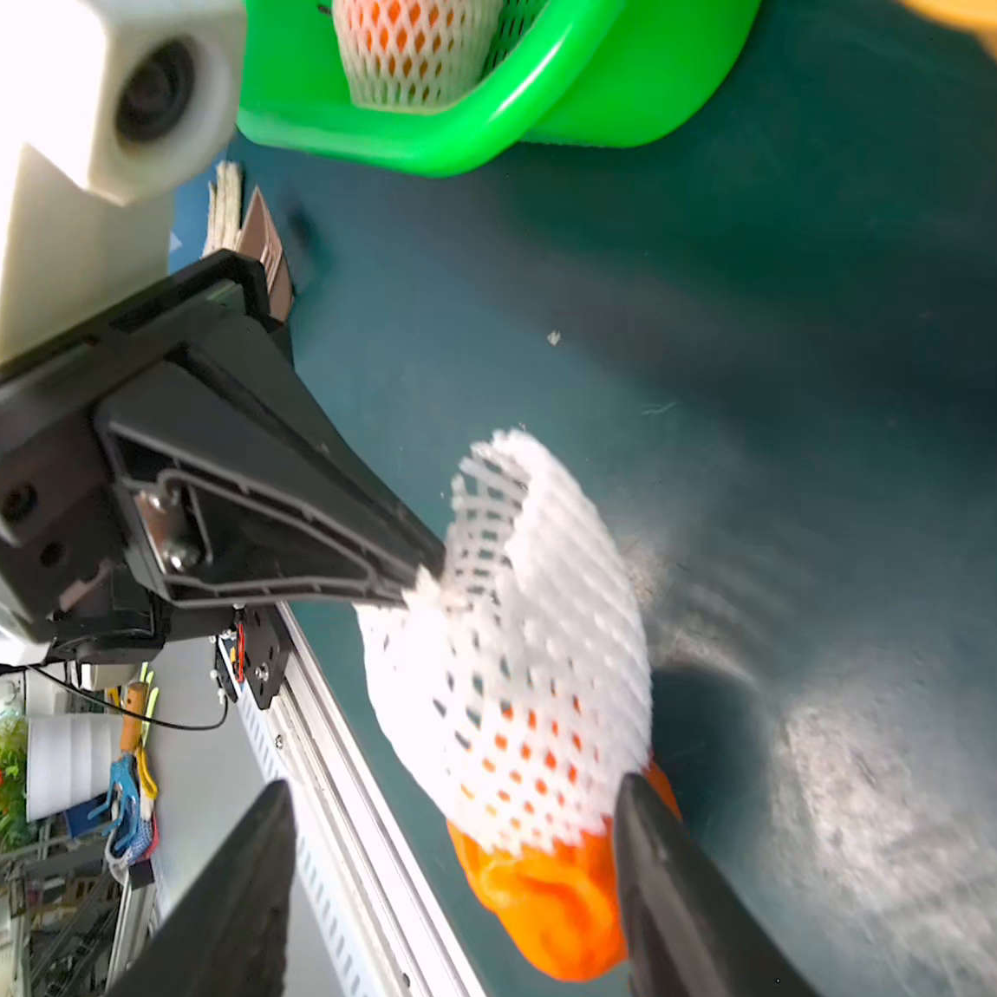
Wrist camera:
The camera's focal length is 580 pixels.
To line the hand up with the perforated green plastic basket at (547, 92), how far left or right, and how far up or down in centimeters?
2.4 to the right and 10.4 up
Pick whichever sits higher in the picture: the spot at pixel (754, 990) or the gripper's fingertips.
the gripper's fingertips
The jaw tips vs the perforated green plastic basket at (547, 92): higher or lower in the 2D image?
lower
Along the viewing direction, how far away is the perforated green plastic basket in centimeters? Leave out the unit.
13.8
